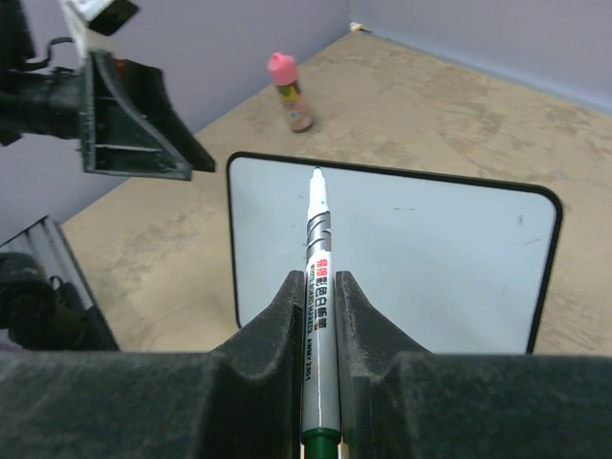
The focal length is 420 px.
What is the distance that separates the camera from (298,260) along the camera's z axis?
38.8 cm

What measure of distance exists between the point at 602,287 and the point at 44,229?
0.84 m

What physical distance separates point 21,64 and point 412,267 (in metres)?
0.38

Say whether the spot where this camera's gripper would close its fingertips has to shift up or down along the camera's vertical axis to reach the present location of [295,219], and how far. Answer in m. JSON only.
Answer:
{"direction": "up", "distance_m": 0.027}

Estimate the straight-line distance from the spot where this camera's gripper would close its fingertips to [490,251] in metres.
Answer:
0.20

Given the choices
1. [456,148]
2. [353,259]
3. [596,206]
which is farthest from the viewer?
[456,148]

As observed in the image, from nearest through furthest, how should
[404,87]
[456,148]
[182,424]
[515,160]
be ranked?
1. [182,424]
2. [515,160]
3. [456,148]
4. [404,87]

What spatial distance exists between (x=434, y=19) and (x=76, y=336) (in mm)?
766

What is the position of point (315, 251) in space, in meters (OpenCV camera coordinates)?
(0.004, 0.008, 0.152)

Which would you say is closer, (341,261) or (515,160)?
(341,261)

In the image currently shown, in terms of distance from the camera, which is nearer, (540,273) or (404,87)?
(540,273)

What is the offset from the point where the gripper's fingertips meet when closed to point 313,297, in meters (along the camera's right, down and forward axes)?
(-0.004, 0.001, -0.038)

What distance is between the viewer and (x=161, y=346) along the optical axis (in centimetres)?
52.4

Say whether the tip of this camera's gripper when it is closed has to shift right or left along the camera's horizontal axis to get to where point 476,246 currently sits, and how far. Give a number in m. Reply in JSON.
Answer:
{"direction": "right", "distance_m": 0.122}

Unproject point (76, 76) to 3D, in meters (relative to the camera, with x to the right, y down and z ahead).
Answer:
(-0.200, -0.134, 0.372)

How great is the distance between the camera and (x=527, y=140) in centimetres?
57.2

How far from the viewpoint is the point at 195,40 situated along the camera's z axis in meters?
0.75

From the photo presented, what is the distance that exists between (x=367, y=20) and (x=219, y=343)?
0.74 metres

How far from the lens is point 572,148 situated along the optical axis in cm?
54.0

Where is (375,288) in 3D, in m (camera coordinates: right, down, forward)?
(0.060, 0.051, 0.355)

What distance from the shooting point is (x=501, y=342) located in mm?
313

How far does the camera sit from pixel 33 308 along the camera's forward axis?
0.47 meters

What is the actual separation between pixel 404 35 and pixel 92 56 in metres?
0.67

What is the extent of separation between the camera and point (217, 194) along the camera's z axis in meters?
0.68

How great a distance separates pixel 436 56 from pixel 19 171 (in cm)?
74.6

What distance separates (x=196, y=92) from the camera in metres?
0.79

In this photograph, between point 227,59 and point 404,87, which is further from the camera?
point 227,59
